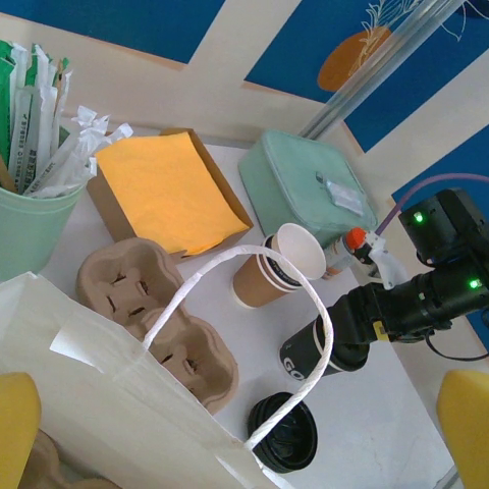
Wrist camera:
Query: Is the brown pulp cup carrier seen at (129, 279) positioned on the right or on the left of the bag handle seen at (258, 435), as seen in the image?
A. left
B. right
Result: A.
Query: relative to the camera, is the green tumbler seen at (7, 231) farther or closer than the bag handle seen at (258, 435)?
A. closer
B. farther
Result: B.
Query: To line up with the green tumbler seen at (7, 231), should the gripper head left or head right?
A. right
B. left
Result: B.
Query: Does moving the brown pulp cup carrier seen at (129, 279) to where the bag handle seen at (258, 435) is mean moving it farther from the camera or closer to the camera?
A. closer
B. farther
Result: A.
Query: Moving the brown pulp cup carrier seen at (129, 279) toward the bag handle seen at (258, 435): up or down, as seen in the picture?
A. down
B. up
Result: A.
Query: Toward the green tumbler seen at (7, 231) in the image: is the bag handle seen at (258, 435) moved up or down?
A. up
B. down
Result: A.
